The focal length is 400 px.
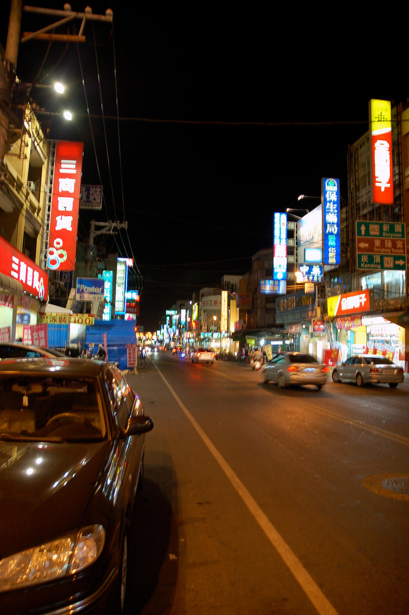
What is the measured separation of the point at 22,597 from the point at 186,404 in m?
10.2

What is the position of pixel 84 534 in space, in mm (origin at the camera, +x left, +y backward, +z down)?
(643, -2150, 1217)

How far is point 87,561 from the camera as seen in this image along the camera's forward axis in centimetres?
206

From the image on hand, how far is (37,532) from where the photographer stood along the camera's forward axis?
2.10m

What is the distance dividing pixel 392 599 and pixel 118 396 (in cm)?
270

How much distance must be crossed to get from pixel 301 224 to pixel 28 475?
107 feet

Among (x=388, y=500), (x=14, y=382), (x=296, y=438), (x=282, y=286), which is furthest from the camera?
(x=282, y=286)

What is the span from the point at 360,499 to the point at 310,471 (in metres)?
1.06

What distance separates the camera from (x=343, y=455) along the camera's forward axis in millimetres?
6449

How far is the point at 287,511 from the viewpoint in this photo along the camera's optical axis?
4305mm

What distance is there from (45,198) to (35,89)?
29.2 feet

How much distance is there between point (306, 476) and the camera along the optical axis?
5.45 meters

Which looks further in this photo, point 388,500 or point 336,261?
point 336,261

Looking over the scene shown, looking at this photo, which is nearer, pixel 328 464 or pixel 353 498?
pixel 353 498

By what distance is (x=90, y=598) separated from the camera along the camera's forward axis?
200cm

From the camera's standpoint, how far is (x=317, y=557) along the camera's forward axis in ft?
11.0

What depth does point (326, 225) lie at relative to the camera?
26578mm

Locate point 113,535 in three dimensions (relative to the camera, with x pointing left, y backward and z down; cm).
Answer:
(52, -230, 131)

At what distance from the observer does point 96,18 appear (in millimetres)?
10312

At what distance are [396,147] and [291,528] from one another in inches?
1009

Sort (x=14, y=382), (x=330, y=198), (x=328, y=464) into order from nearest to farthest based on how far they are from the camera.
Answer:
(x=14, y=382) < (x=328, y=464) < (x=330, y=198)

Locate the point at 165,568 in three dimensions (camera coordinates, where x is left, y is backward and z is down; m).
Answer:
(0.31, -3.18, 2.07)

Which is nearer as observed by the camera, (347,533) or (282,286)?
(347,533)
